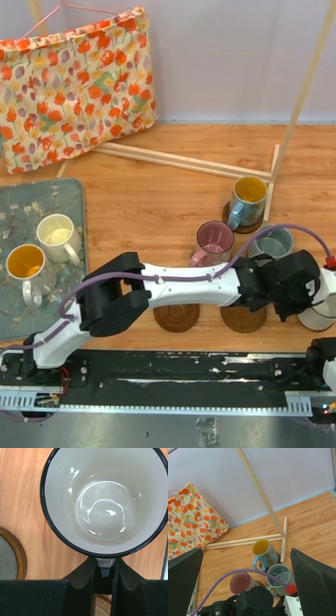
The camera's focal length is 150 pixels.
range the white mug @ 107,500 to point 94,464	31 millimetres
depth to point 90,510	131 millimetres
more distant of point 19,473 / the white mug @ 107,500	Point 19,473
point 108,506 depth value	130 millimetres
depth separation point 145,456 to point 79,526	28 millimetres
point 94,464 camera range	117 millimetres
point 131,495 z distance from camera	125 millimetres
